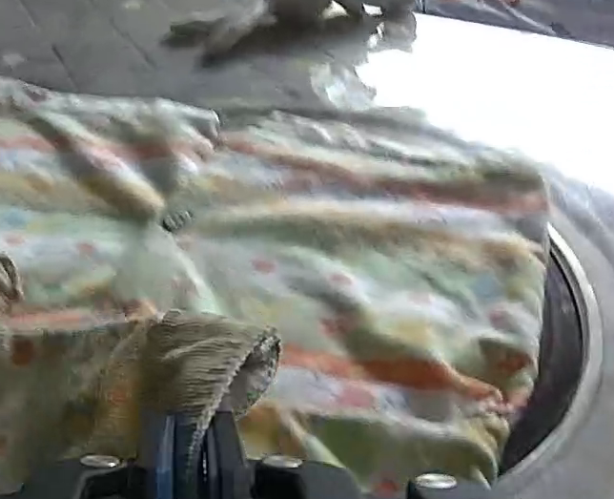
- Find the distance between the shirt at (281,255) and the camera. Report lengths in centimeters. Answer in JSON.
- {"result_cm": 30.8}
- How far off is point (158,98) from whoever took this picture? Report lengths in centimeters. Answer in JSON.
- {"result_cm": 42.2}
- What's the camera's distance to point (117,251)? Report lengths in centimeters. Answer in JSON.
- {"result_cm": 30.1}
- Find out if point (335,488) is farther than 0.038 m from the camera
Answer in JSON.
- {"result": true}
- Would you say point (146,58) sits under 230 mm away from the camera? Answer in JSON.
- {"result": false}
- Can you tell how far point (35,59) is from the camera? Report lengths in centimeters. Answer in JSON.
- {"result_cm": 46.8}
